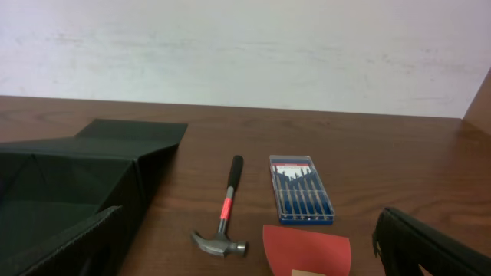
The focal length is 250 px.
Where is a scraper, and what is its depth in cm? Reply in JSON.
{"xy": [307, 249], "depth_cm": 26.4}
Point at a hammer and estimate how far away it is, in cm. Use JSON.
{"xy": [222, 225], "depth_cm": 29.1}
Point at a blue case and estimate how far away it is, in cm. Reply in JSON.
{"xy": [301, 190], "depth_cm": 35.4}
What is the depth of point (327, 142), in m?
0.49
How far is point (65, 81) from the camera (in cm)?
59.3
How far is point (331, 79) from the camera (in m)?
0.59
